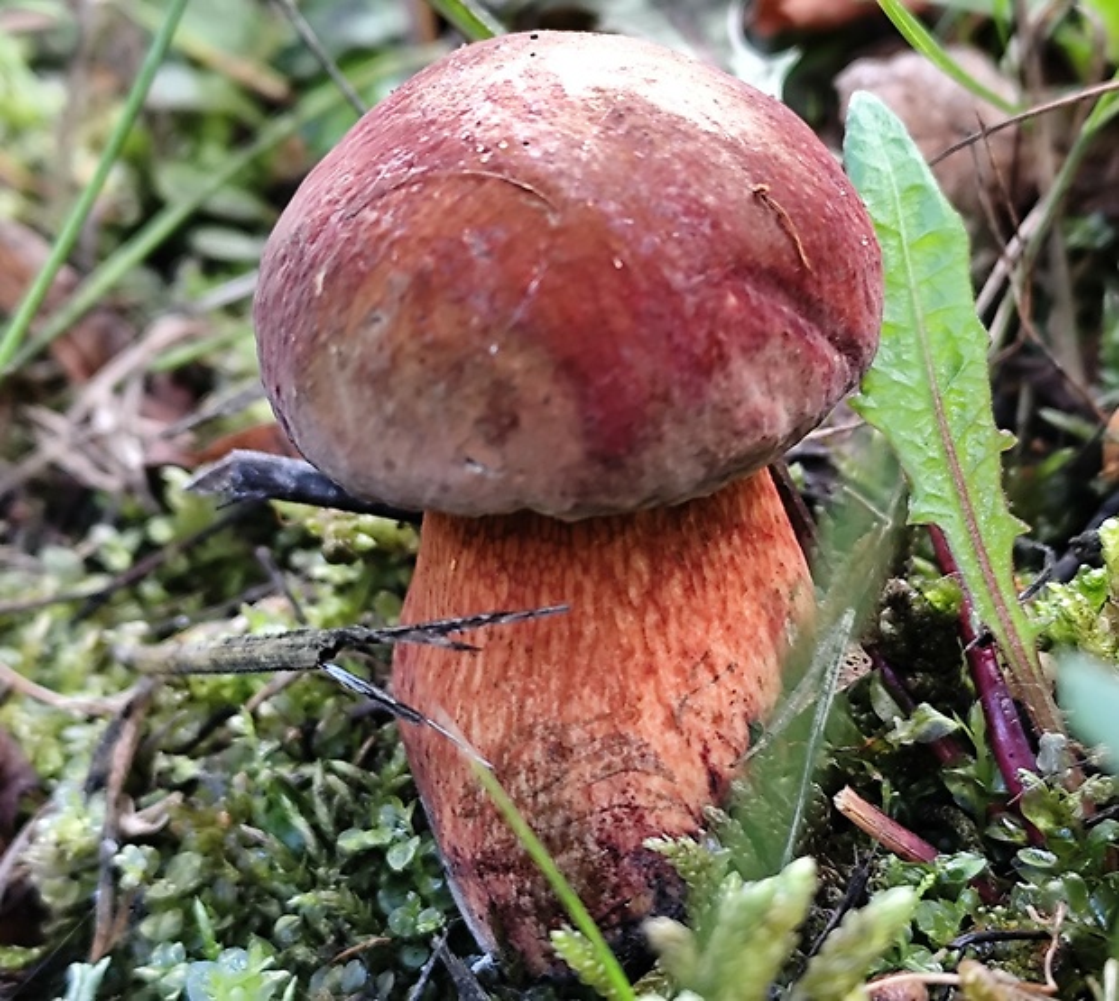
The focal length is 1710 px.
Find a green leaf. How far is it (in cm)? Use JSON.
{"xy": [943, 386], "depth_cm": 18.1}
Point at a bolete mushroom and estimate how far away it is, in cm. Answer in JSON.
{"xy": [574, 430], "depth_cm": 14.7}
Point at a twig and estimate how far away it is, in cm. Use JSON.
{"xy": [323, 655], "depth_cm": 16.2}
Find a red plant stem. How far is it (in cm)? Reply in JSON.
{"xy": [991, 691], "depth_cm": 17.4}
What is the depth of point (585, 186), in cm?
15.0
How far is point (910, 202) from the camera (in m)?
0.18
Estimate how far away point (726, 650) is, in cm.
17.3
